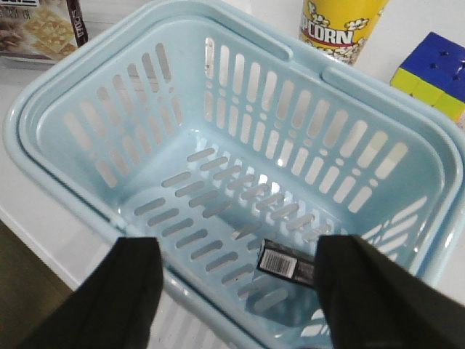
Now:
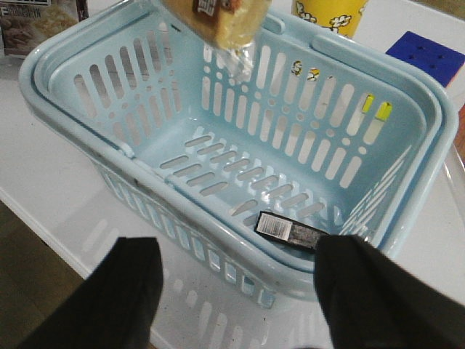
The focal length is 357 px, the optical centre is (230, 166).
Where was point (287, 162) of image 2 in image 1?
[293, 180]
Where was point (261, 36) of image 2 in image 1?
[266, 62]
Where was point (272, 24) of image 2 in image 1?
[278, 51]
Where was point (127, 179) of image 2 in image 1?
hidden
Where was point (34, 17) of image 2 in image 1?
[23, 19]
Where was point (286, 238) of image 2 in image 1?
[290, 276]
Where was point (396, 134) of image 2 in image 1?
[410, 176]
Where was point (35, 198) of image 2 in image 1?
[36, 219]
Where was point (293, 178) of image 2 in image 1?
[300, 197]
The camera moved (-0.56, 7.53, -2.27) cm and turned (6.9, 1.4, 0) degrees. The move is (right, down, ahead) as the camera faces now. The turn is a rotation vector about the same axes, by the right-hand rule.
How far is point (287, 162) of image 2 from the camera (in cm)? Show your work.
Match in image 1: (293, 180)
Lens distortion: small
Corrected for the turn = (293, 180) rotated by (-6.9, -1.4, 0) degrees = (285, 223)
Parallax in y = 223 - 162 = 61 px
Pixels from centre = 223 - 166 = 57 px
Depth = (focal length × move down - pixels from centre × move ahead) / parallax = (357 × 7.53 - 57 × (-2.27)) / 61 = (2688.21 - (-129.39)) / 61 = 2817.6 / 61 = 46.2 cm
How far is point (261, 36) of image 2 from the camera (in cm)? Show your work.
Match in image 1: (266, 62)
Lens distortion: small
Corrected for the turn = (266, 62) rotated by (-6.9, -1.4, 0) degrees = (256, 107)
Parallax in y = 107 - 36 = 71 px
Pixels from centre = 107 - 166 = -59 px
Depth = (focal length × move down - pixels from centre × move ahead) / parallax = (357 × 7.53 - (-59) × (-2.27)) / 71 = (2688.21 - 133.93) / 71 = 2554.28 / 71 = 36.0 cm
